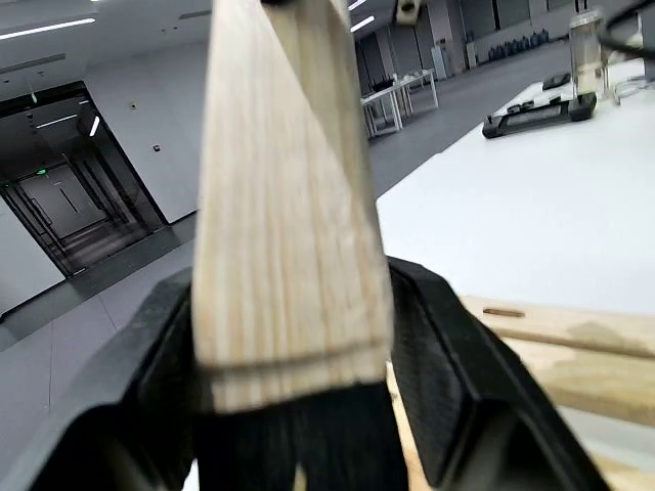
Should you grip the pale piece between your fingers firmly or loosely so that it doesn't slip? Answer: Firmly
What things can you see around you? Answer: Pale wooden pieces, white tables, a doorway, ceiling lights
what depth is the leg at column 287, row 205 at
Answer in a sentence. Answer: The depth is 6.7 cm.
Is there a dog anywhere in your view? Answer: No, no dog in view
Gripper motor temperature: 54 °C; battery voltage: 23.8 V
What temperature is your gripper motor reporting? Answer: The gripper motor is at 54 °C.
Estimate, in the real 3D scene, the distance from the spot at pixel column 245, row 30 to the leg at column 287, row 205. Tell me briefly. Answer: Just about 4.5 cm.
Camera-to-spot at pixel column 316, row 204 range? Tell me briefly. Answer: Maybe 6.7 cm.
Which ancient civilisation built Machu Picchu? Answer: The Inca
